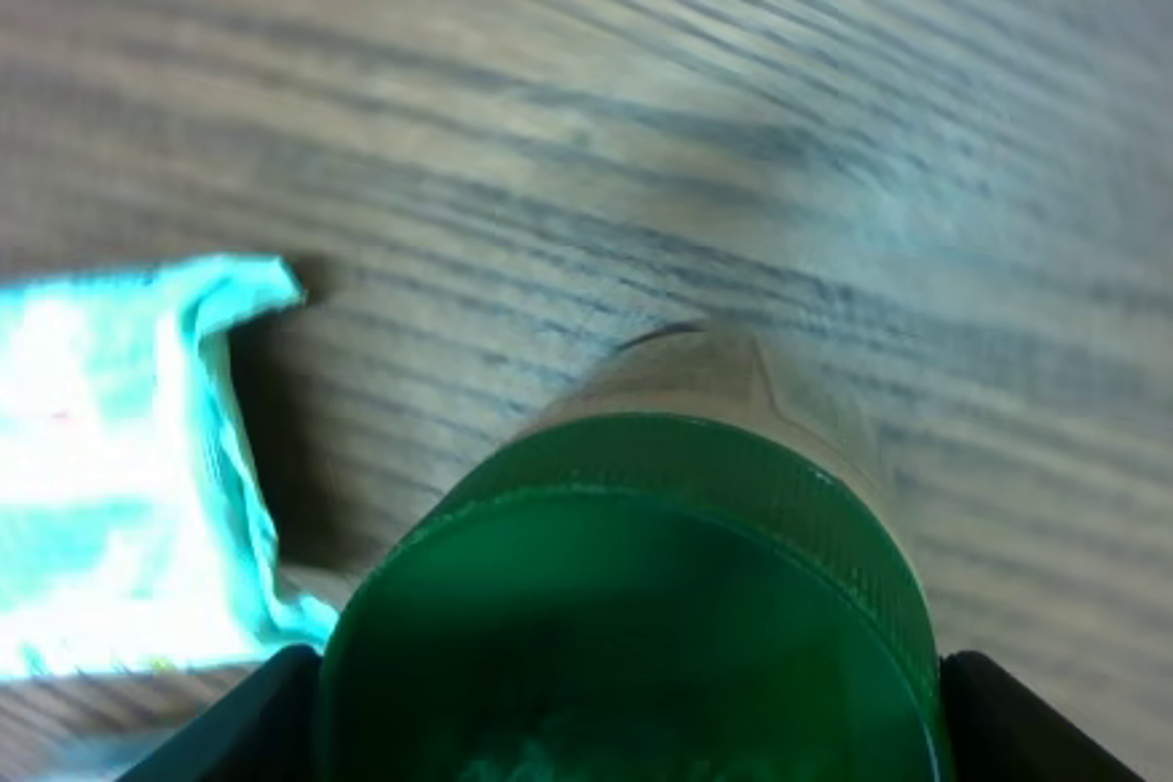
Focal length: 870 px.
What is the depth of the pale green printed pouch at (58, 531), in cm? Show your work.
Real size ~ 6.7 cm
Edges: (30, 283), (75, 669)
Apparent size = sqrt((75 - 30)**2 + (669 - 283)**2) = 389 px
Depth = focal length * real size / apparent size = 870 * 6.7 / 389 = 15.0 cm
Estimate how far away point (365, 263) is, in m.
0.169
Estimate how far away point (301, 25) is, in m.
0.164
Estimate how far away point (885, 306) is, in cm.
16.4
